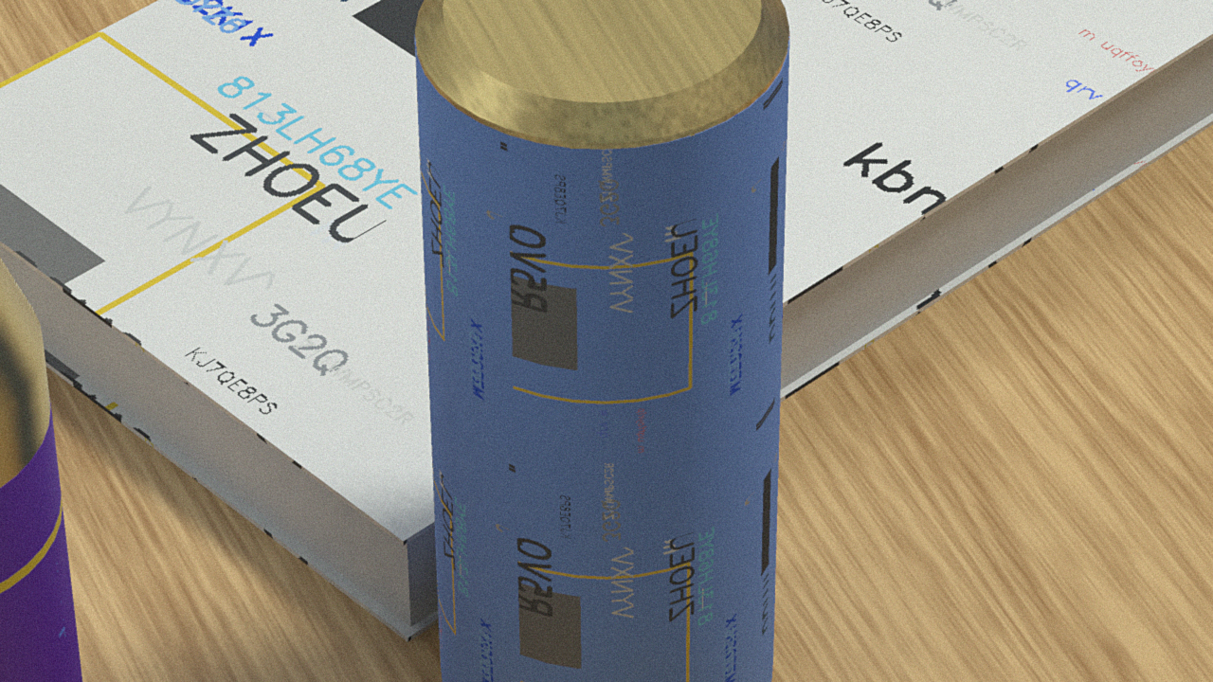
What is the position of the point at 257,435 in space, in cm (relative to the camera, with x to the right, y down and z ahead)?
(-5.7, 1.5, 72.5)

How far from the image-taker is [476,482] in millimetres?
658

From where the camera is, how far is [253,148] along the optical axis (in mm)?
782

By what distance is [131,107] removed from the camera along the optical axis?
0.791 m

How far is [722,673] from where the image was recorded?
68.2cm

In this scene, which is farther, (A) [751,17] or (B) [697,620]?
(B) [697,620]

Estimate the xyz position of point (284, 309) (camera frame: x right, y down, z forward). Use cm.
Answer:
(-5.4, -0.5, 74.8)

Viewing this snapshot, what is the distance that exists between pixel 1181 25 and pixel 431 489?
7.19 inches

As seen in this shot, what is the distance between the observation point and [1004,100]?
79.1 centimetres

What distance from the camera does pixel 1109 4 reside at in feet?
2.669

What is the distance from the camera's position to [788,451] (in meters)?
0.754

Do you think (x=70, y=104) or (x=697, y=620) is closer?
(x=697, y=620)

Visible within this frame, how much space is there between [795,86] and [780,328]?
5.73 inches

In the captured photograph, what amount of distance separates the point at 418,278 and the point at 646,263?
138 millimetres

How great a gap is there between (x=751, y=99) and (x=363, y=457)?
0.131 meters

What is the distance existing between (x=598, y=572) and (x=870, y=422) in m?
0.112

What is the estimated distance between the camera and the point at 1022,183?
788mm

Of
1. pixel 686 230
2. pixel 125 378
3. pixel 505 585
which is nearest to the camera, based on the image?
pixel 686 230

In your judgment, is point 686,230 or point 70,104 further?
point 70,104

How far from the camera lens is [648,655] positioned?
26.42 inches

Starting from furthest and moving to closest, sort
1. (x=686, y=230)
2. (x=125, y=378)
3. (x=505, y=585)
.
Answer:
(x=125, y=378) > (x=505, y=585) > (x=686, y=230)

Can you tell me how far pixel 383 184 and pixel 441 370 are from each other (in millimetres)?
125

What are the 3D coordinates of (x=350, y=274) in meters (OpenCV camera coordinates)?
(-0.044, -0.011, 0.755)
